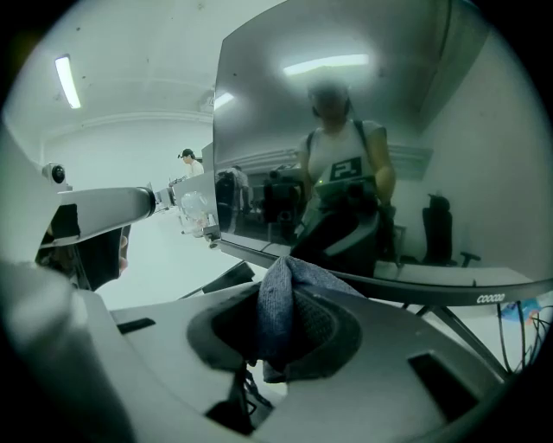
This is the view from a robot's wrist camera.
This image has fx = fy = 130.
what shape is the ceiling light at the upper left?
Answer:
a long thin rectangle
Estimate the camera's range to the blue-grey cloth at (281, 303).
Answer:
Roughly 7.4 centimeters.
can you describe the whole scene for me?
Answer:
it's a fisheye view of a white room with ceiling lights, with a gripper holding a bluish cloth up close. a large dark screen stands right in front and reflects a person wearing straps over a light t-shirt. off to the left, another person in a dark cap is in the background.
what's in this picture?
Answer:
a gripper holds a blue-grey cloth in front of a big dark screen in a white room.
